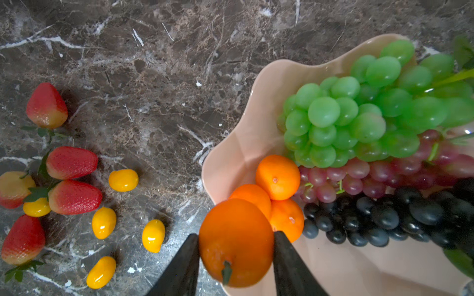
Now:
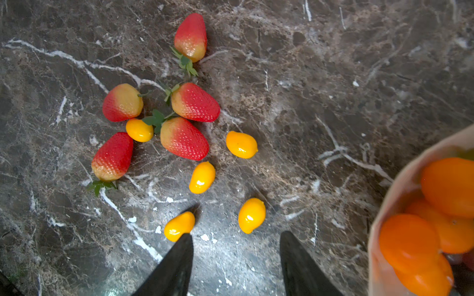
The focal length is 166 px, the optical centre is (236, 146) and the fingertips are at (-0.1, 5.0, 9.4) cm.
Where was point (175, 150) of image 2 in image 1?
[65, 211]
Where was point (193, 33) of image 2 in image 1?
[41, 104]
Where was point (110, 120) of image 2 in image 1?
[11, 208]
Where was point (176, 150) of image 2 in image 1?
[65, 211]
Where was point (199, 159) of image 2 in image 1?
[95, 208]
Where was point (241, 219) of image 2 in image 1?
[144, 243]
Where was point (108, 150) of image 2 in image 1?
[11, 238]
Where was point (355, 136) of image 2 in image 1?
[215, 128]
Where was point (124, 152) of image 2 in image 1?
[28, 232]
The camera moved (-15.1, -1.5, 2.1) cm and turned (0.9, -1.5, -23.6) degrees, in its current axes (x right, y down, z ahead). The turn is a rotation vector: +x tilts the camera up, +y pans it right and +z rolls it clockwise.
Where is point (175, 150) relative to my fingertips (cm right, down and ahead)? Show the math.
Same point in image 1: (65, 211)
Lens distortion: small
Corrected for the turn = (65, 211) rotated by (-0.9, 1.5, 23.6) degrees = (61, 141)
Shift in x = 61 - 175 = -114 px
Pixels from centre = 61 - 236 = -175 px
Depth = (focal length * move right - pixels from centre * move ahead) / shift = (166 * (-15.1) - (-175) * 2.1) / (-114) = (-2506.6 - (-367.5)) / (-114) = -2139.1 / (-114) = 18.8 cm
Right of the camera = (x - centre x) * depth / focal length = (175 - 236) * 18.8 / 166 = -6.9 cm
Down from the camera = (y - centre y) * depth / focal length = (150 - 146) * 18.8 / 166 = 0.5 cm
From the fingertips = (right, down, depth) - fingertips = (-6.9, 0.5, 18.8) - (-0.1, 5.0, 9.4) = (-6.8, -4.5, 9.4) cm
Between the fingers? no
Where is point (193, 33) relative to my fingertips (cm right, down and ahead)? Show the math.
Same point in image 1: (41, 104)
Lens distortion: small
Corrected for the turn = (41, 104) rotated by (-0.9, 1.5, 23.6) degrees = (83, 37)
Shift in x = 83 - 193 = -110 px
Pixels from centre = 83 - 236 = -153 px
Depth = (focal length * move right - pixels from centre * move ahead) / shift = (166 * (-15.1) - (-153) * 2.1) / (-110) = (-2506.6 - (-321.3)) / (-110) = -2185.3 / (-110) = 19.9 cm
Right of the camera ~ -5.2 cm
Down from the camera ~ -12.7 cm
From the fingertips = (right, down, depth) - fingertips = (-5.2, -12.7, 19.9) - (-0.1, 5.0, 9.4) = (-5.1, -17.7, 10.5) cm
Between the fingers? no
